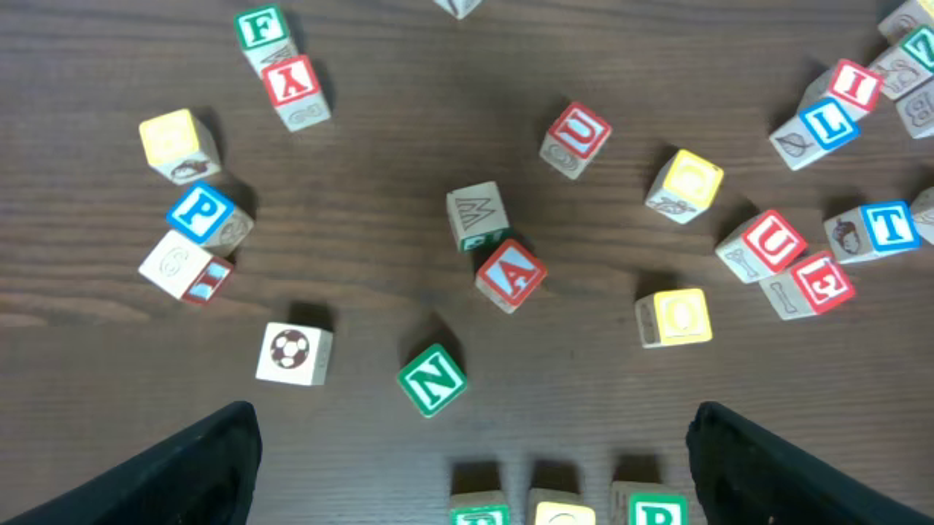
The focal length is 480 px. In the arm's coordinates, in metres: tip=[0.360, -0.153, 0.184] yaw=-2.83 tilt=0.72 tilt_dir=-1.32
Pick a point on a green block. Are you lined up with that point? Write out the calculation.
Green block: at (432, 379)
Going straight down, the gripper lands at: (450, 405)
Error right in the image: about -0.011 m
Error up in the image: about 0.013 m
Image right, in the arm's axes = (cos(yaw), sin(yaw)) = (cos(-2.83), sin(-2.83)) = (-0.952, -0.307)
Image up, in the arm's axes = (-sin(yaw), cos(yaw)) = (0.307, -0.952)
Move = error right * image right + error up * image up = -0.011 * (-0.952, -0.307) + 0.013 * (0.307, -0.952) = (0.014, -0.009) m
New position = tip + move = (0.360, -0.153) + (0.014, -0.009) = (0.374, -0.162) m
Length of the move = sqrt(0.014^2 + (-0.009)^2) = 0.017 m
Lined up (within 0.02 m)? 0.017 < 0.02, so yes
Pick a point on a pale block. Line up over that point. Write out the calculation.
Pale block: at (296, 344)
Going straight down, the gripper lands at: (450, 405)
Error right in the image: about -0.084 m
Error up in the image: about 0.030 m
Image right, in the arm's axes = (cos(yaw), sin(yaw)) = (cos(-2.83), sin(-2.83)) = (-0.952, -0.307)
Image up, in the arm's axes = (-sin(yaw), cos(yaw)) = (0.307, -0.952)
Move = error right * image right + error up * image up = -0.084 * (-0.952, -0.307) + 0.030 * (0.307, -0.952) = (0.089, -0.003) m
New position = tip + move = (0.360, -0.153) + (0.089, -0.003) = (0.449, -0.156) m
Length of the move = sqrt(0.089^2 + (-0.003)^2) = 0.089 m
Lined up before moving (within 0.02 m)? 0.089 >= 0.02, so no
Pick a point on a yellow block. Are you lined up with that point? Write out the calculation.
Yellow block: at (167, 131)
Going straight down, the gripper lands at: (450, 405)
Error right in the image: about -0.174 m
Error up in the image: about 0.154 m
Image right, in the arm's axes = (cos(yaw), sin(yaw)) = (cos(-2.83), sin(-2.83)) = (-0.952, -0.307)
Image up, in the arm's axes = (-sin(yaw), cos(yaw)) = (0.307, -0.952)
Move = error right * image right + error up * image up = -0.174 * (-0.952, -0.307) + 0.154 * (0.307, -0.952) = (0.213, -0.093) m
New position = tip + move = (0.360, -0.153) + (0.213, -0.093) = (0.573, -0.246) m
Length of the move = sqrt(0.213^2 + (-0.093)^2) = 0.232 m
Lined up (within 0.02 m)? 0.232 >= 0.02, so no
